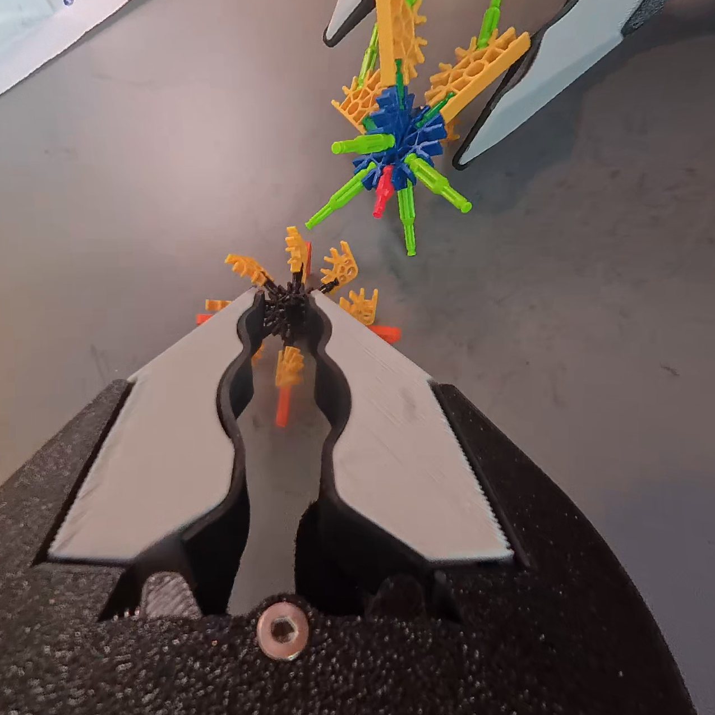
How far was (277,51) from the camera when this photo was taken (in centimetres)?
24.9

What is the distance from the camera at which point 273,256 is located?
20.1 cm

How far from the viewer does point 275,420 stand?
0.175 metres

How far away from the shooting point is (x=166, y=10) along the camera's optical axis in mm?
260

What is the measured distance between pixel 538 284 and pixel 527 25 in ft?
0.539

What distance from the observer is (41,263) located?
193mm

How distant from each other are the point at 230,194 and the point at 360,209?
2.53 inches

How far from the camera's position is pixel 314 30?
0.841 feet

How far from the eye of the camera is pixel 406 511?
0.239ft

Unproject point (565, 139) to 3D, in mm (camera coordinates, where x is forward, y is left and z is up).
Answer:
(231, -96, 106)

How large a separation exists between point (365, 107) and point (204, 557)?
0.649 feet

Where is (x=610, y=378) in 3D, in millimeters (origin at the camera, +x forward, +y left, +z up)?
(188, -92, -7)

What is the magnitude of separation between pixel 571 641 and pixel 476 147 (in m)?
0.180

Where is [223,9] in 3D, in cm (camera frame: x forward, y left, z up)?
(26.1, 8.5, 21.5)

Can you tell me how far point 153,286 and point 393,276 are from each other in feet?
0.353

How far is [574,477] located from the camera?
0.174 metres

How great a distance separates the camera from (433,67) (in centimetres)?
24.7

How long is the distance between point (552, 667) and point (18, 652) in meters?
0.062
